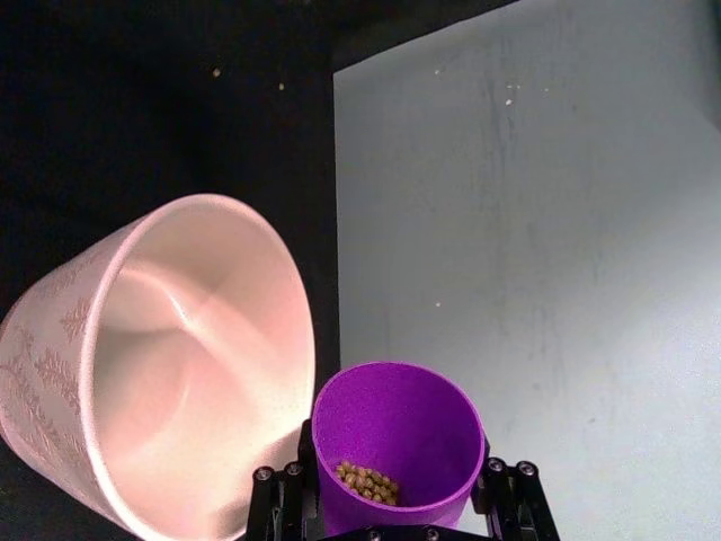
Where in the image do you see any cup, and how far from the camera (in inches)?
(x=397, y=434), 6.6in

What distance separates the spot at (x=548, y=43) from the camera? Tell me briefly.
Around 28.3in.

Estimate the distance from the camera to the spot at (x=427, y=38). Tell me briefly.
About 31.5in.

